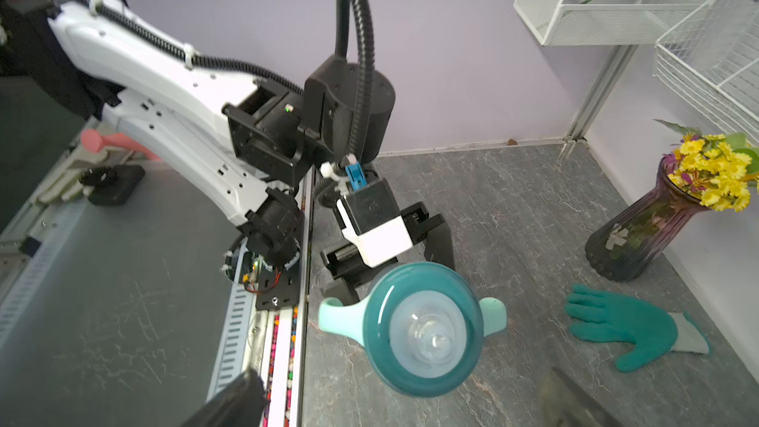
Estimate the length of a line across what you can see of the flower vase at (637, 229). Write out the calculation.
Actual size: about 19.6 cm
Edges: (595, 270), (680, 189)
Apparent size = sqrt((680 - 595)^2 + (270 - 189)^2) = 117 px
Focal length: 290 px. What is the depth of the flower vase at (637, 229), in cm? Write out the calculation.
Distance = focal length * actual size / apparent size = 290 * 19.6 / 117 = 48.6 cm
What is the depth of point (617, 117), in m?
0.693
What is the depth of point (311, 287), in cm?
53.0
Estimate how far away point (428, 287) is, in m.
0.156
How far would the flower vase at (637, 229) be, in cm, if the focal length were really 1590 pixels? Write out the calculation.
Distance = focal length * actual size / apparent size = 1590 * 19.6 / 117 = 266.4 cm
